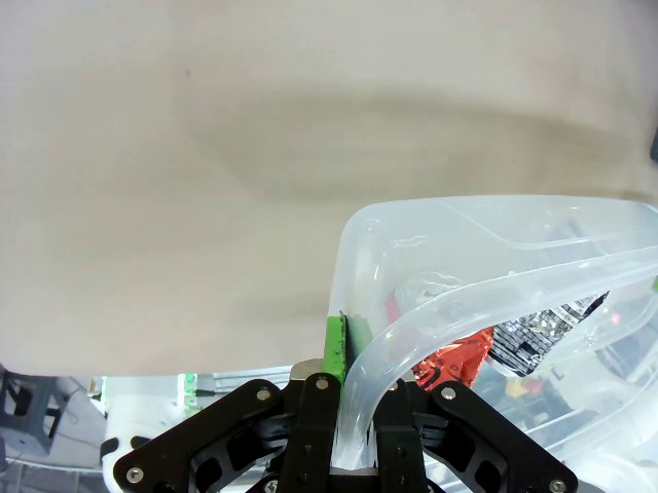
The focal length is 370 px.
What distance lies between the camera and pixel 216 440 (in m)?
0.086

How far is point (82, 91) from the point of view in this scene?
220mm

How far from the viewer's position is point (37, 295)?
0.306m

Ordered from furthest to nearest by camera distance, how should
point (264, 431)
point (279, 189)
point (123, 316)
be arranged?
point (123, 316), point (279, 189), point (264, 431)

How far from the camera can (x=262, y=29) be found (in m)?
0.231

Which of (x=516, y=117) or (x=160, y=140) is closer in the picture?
(x=160, y=140)

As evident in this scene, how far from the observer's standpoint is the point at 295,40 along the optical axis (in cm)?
24.1

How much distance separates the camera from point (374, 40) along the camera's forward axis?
0.825 feet

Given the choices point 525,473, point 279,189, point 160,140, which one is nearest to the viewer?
point 525,473

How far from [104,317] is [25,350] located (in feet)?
0.494

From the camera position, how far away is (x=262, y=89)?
0.844 feet

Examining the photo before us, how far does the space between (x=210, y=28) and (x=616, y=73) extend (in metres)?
0.425

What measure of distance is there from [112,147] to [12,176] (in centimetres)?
10.8

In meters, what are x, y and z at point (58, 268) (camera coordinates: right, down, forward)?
(-0.264, 0.016, 0.296)

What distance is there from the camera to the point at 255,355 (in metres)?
0.418

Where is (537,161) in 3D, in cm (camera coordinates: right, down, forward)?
(22.2, -9.6, 34.6)

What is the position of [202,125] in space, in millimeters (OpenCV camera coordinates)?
(-97, -96, 262)

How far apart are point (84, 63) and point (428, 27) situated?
26.6 cm

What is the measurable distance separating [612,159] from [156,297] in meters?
0.559

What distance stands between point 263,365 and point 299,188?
0.231 metres

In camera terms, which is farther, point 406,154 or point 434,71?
point 406,154

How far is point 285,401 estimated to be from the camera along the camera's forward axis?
105mm

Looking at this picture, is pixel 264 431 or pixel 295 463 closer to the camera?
pixel 295 463
